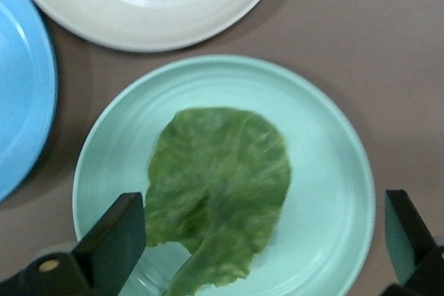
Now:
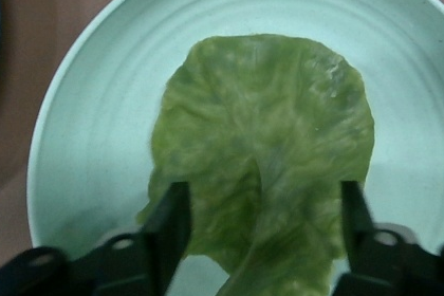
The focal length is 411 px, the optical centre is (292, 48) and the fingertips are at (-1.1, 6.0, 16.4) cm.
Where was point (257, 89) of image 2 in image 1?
[215, 144]
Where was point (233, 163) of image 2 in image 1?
[196, 189]
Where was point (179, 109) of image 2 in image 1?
[166, 151]
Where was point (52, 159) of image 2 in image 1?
[87, 177]
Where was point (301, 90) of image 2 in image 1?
[243, 147]
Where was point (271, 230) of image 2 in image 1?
[216, 232]
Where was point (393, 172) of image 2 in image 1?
[302, 203]
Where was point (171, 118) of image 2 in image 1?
[161, 157]
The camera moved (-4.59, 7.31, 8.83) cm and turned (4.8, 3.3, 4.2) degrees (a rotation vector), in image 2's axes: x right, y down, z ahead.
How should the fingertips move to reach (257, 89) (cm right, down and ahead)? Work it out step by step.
In image 1: (215, 144)
Lens distortion: small
With the camera's turn undone = (215, 144) rotated by (-4.8, -3.3, -4.2) degrees = (197, 189)
Shift in y = 189 - 89 = 100 px
Pixels from centre = 189 - 48 = 141 px
Depth = (focal length * move down - pixels from centre * move ahead) / shift = (411 * 7.31 - 141 * 8.83) / 100 = (3004.41 - 1245.03) / 100 = 1759.38 / 100 = 17.6 cm
Right of the camera = (x - centre x) * depth / focal length = (257 - 292) * 17.6 / 411 = -1.5 cm
Down from the camera = (y - centre y) * depth / focal length = (89 - 48) * 17.6 / 411 = 1.8 cm
From the fingertips = (right, down, depth) - fingertips = (-1.5, 1.8, 17.6) - (-1.1, 6.0, 16.4) = (-0.4, -4.2, 1.2) cm
Between the fingers? no
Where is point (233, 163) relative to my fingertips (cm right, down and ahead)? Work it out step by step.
In image 1: (196, 189)
Lens distortion: small
With the camera's turn undone = (196, 189) rotated by (-4.8, -3.3, -4.2) degrees = (179, 239)
Shift in y = 239 - 163 = 76 px
Pixels from centre = 239 - 48 = 191 px
Depth = (focal length * move down - pixels from centre * move ahead) / shift = (411 * 7.31 - 191 * 8.83) / 76 = (3004.41 - 1686.53) / 76 = 1317.88 / 76 = 17.3 cm
Right of the camera = (x - centre x) * depth / focal length = (233 - 292) * 17.3 / 411 = -2.5 cm
Down from the camera = (y - centre y) * depth / focal length = (163 - 48) * 17.3 / 411 = 4.8 cm
From the fingertips = (right, down, depth) - fingertips = (-2.5, 4.8, 17.3) - (-1.1, 6.0, 16.4) = (-1.4, -1.2, 0.9) cm
Between the fingers? maybe
